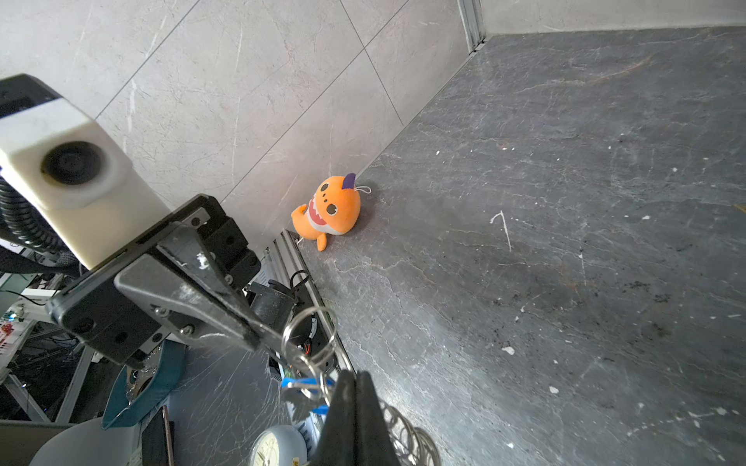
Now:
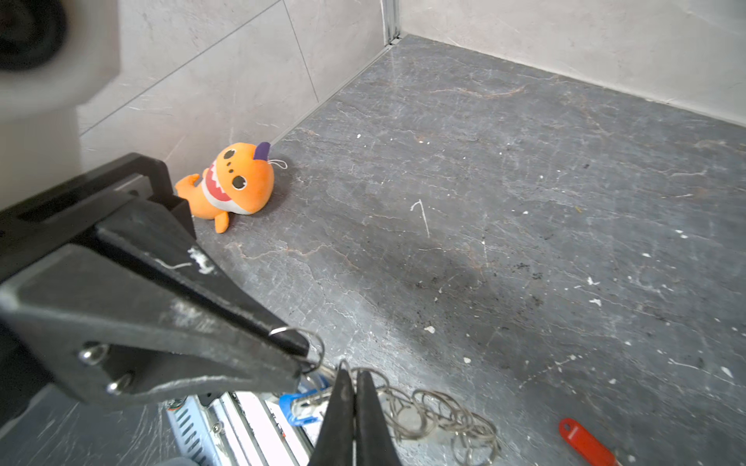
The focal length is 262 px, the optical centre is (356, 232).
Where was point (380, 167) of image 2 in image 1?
[459, 181]
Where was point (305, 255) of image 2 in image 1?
[386, 269]
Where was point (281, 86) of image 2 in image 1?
[368, 120]
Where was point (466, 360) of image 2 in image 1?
[553, 390]
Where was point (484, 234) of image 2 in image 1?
[582, 246]
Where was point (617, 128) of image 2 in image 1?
out of view
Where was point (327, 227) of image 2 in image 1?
[405, 243]
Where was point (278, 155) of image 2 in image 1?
[365, 181]
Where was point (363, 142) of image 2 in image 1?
[442, 158]
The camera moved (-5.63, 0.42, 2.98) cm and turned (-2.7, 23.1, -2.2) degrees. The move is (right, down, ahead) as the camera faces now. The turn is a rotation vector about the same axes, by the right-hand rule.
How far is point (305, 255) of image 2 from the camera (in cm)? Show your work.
In image 1: (386, 269)
Lens distortion: small
Corrected for the turn = (386, 269) rotated by (2.7, -23.1, 2.2) degrees = (277, 257)
Shift in x = 277 − 305 = -28 px
Pixels from centre = 277 − 356 = -79 px
Depth = (focal length × move right − pixels from centre × move ahead) ÷ shift = (262 × (-5.63) − (-79) × 2.98) ÷ (-28) = (-1475.06 − (-235.42)) ÷ (-28) = -1239.64 ÷ (-28) = 44.3 cm
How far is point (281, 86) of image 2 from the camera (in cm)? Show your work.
In image 1: (368, 120)
Lens distortion: small, but non-square pixels can throw off triangulation
Depth ≈ 62.6 cm
